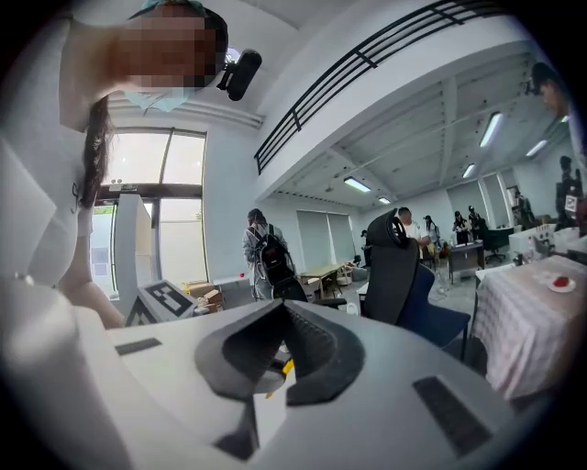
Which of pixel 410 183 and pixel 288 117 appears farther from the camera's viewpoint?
pixel 410 183

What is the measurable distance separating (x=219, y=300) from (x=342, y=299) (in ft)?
5.795

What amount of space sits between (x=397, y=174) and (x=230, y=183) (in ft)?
13.972

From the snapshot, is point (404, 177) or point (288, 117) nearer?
point (288, 117)

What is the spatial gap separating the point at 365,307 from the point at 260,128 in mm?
4445

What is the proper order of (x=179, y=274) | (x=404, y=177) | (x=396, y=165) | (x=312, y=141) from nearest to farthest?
1. (x=312, y=141)
2. (x=179, y=274)
3. (x=396, y=165)
4. (x=404, y=177)

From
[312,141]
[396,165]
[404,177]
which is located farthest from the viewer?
[404,177]

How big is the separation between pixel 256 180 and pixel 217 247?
1714mm

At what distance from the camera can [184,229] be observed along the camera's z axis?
244.9cm

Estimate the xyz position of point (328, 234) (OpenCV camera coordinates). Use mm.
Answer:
(1275, 16, 4464)

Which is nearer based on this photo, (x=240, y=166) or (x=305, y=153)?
(x=305, y=153)

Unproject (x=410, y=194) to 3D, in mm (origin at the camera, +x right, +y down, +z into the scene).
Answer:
(4180, -1387, 3833)

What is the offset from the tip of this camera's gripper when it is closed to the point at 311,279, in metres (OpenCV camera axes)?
(0.523, 1.046, 3.135)

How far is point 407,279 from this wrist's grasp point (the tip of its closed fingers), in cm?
53.0

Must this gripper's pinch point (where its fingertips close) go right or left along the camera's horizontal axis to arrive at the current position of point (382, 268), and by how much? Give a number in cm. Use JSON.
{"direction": "right", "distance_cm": 49.6}

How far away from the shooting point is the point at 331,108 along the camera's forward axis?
4.589 ft

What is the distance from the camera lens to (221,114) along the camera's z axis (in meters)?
2.636

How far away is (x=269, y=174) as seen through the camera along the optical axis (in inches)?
103.25

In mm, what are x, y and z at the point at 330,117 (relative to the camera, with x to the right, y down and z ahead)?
(520, -1485, 1433)

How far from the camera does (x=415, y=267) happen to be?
1.202 ft

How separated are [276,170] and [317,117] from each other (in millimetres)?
1137

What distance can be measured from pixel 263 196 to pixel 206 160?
156.0 centimetres

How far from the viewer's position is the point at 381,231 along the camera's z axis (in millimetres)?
576

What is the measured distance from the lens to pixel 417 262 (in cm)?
36.0

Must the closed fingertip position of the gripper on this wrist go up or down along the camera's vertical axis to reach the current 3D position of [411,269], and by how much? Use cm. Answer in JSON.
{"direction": "down", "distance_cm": 7.0}

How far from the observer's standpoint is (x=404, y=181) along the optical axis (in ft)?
10.999

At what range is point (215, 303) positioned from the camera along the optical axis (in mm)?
1738
